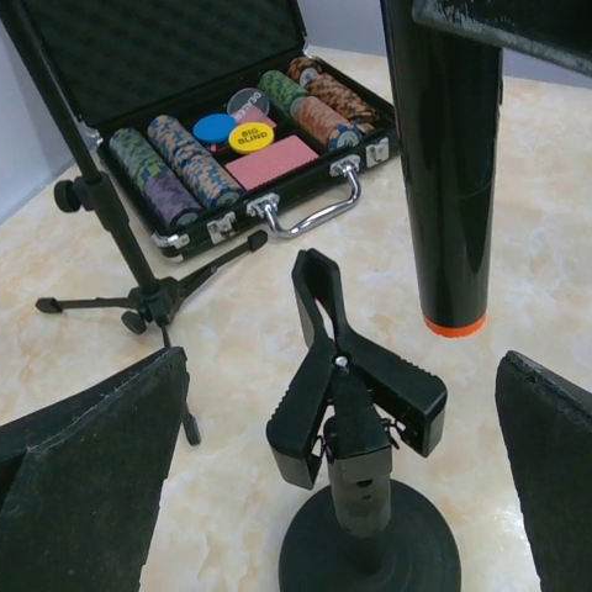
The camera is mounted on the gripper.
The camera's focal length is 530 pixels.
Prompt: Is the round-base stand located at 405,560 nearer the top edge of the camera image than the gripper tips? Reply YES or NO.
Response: NO

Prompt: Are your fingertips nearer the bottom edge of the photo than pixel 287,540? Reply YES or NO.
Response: NO

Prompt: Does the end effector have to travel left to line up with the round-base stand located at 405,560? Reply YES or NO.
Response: NO

